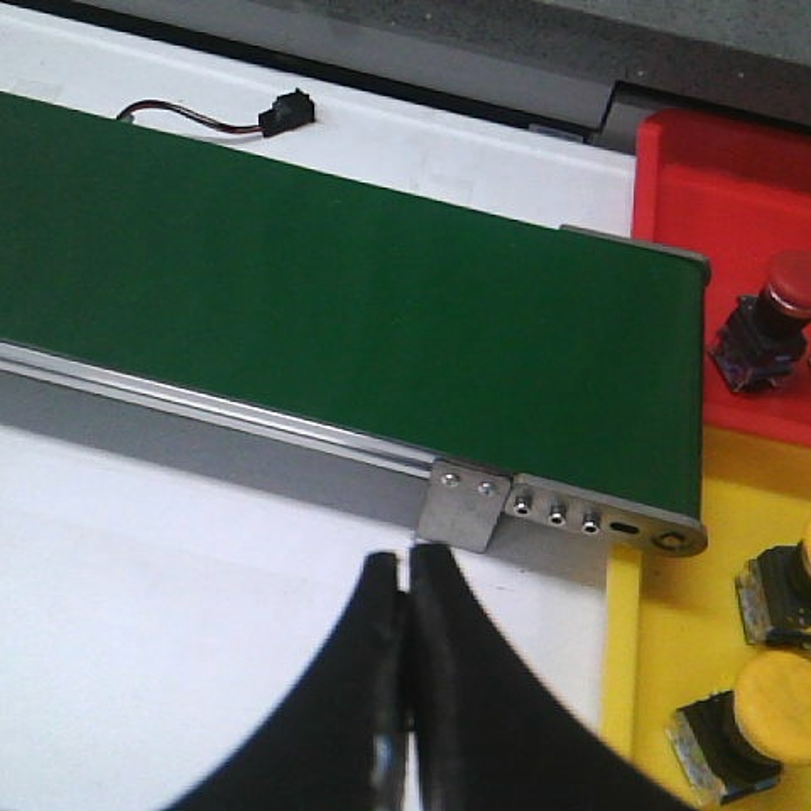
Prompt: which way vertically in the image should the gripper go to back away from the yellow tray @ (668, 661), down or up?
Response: Up

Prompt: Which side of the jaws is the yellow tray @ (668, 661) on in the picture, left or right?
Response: Right

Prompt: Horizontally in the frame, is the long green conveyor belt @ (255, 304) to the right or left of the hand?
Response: Left

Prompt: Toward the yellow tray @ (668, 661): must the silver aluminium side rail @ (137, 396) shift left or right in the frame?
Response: Right

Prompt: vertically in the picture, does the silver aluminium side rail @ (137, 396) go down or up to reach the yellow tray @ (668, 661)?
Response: Down

